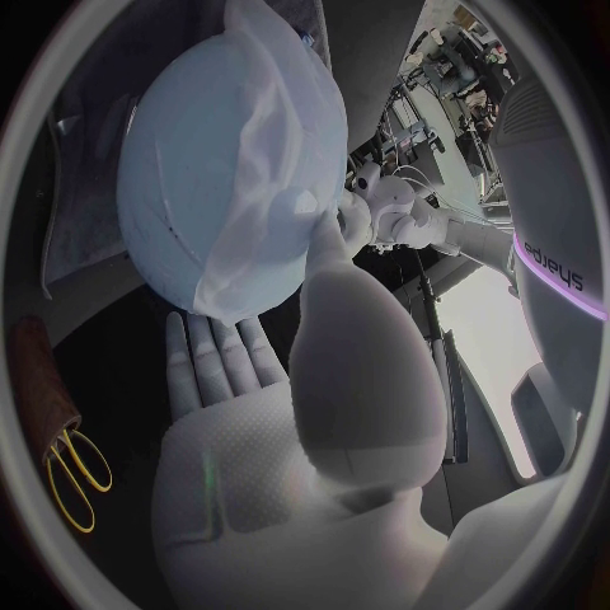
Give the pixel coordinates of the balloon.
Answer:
[177, 178]

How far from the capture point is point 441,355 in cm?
48.1

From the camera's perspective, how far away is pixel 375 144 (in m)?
0.564

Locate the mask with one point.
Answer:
[289, 127]
